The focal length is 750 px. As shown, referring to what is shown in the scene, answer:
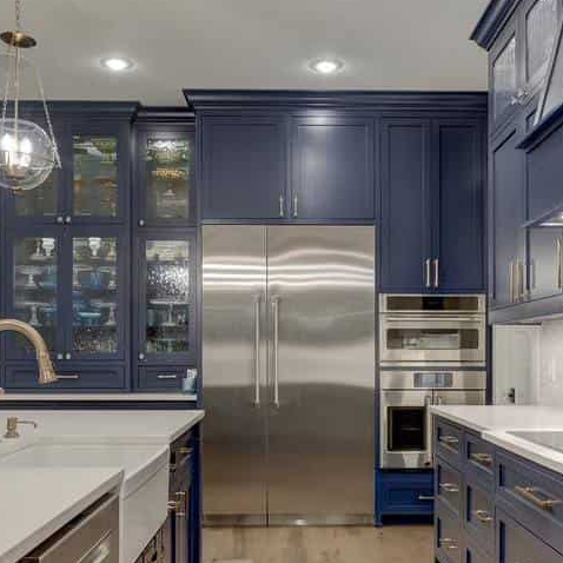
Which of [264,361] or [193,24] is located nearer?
[193,24]

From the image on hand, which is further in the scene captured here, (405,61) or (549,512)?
(405,61)

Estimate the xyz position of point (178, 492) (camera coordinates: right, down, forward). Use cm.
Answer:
(-40, 84, 291)

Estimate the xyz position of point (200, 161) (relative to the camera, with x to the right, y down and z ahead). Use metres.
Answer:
(-0.52, -0.77, 4.91)

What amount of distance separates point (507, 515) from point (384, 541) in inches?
79.6

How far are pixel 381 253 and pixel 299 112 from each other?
1.06 meters

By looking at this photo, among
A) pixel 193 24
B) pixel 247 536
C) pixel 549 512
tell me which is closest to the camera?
pixel 549 512

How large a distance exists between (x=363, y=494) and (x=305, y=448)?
48cm

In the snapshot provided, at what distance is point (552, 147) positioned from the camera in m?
2.70

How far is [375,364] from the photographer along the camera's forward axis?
4.78 meters

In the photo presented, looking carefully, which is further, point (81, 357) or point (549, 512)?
point (81, 357)

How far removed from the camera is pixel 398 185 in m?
4.92

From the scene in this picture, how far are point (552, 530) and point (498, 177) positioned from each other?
2.10 m

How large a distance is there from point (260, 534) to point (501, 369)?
1851 mm

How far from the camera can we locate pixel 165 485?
2524mm

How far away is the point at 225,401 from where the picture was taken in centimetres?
476

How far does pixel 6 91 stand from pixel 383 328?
9.24 ft

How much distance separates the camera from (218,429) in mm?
4745

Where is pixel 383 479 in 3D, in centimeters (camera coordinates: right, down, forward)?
(66, 128, 472)

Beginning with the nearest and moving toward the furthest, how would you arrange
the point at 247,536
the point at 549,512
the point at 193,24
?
the point at 549,512 → the point at 193,24 → the point at 247,536

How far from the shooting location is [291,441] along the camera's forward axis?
474 centimetres

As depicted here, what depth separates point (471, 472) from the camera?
3.03 m

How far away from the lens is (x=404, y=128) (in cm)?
496
